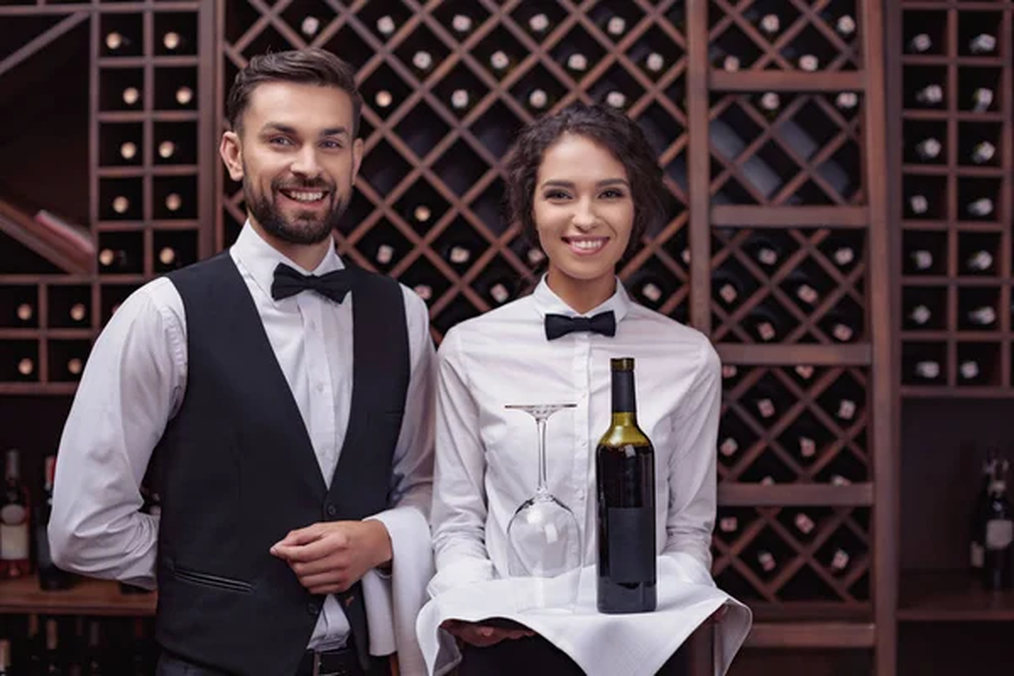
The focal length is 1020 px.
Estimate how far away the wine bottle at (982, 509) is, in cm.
276.0
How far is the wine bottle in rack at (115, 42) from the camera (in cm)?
244.7
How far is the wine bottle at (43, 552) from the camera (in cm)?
248.4
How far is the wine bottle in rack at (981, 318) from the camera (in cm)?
250.2
